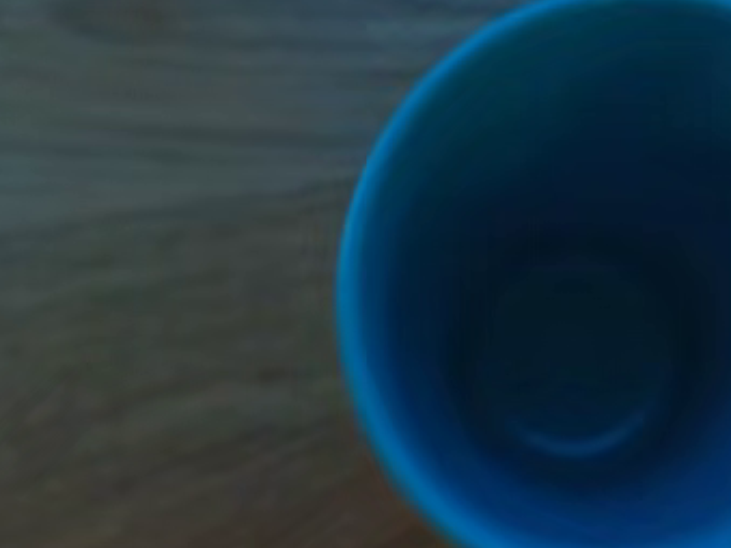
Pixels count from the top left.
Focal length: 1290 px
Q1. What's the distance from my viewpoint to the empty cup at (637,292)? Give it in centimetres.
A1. Roughly 27.6 centimetres.

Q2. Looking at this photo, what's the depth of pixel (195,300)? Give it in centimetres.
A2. Looks like 29.0 centimetres.

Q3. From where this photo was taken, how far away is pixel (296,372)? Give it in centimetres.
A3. 28.6 centimetres or so.

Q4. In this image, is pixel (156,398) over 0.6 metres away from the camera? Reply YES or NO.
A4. NO

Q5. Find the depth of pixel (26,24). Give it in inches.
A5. The depth is 12.0 inches.

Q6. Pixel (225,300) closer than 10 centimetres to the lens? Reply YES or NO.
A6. NO

